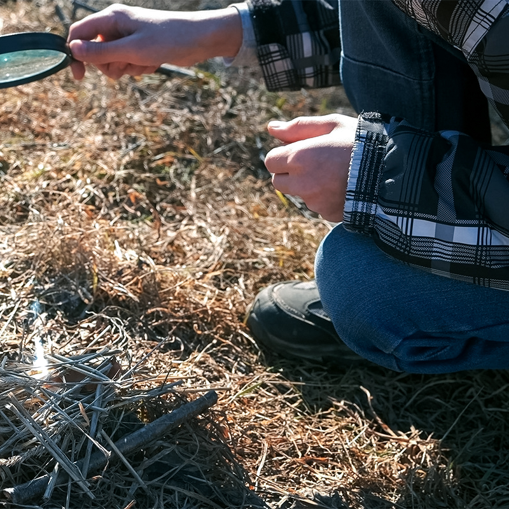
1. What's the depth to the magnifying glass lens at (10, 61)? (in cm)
96.9 centimetres.
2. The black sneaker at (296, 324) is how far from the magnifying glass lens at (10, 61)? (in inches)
14.2 inches.
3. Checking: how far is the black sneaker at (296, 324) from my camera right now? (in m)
0.970 metres.
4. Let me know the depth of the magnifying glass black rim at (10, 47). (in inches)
37.0 inches.
